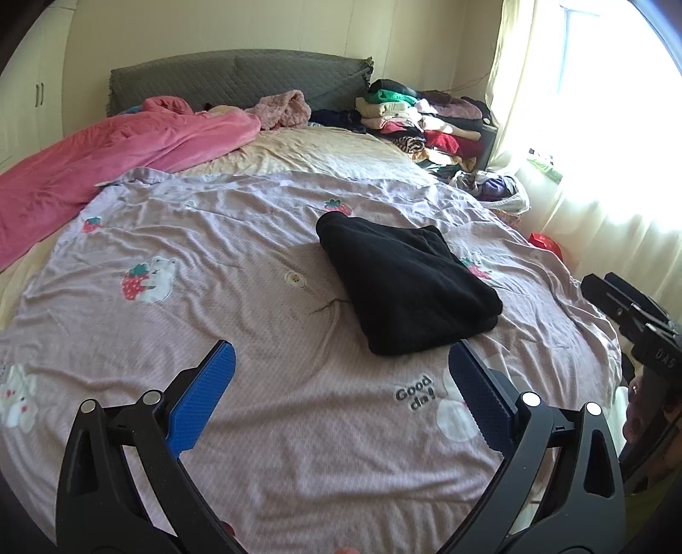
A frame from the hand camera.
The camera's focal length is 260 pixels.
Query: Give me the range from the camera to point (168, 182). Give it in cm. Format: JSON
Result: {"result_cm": 53.7}
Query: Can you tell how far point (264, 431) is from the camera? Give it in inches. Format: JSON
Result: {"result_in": 7.3}
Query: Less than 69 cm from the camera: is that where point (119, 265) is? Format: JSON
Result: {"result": true}
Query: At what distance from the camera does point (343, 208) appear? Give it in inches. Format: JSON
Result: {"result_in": 21.0}
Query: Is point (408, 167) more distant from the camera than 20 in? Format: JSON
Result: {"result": true}
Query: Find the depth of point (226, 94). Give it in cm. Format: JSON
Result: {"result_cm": 148.5}
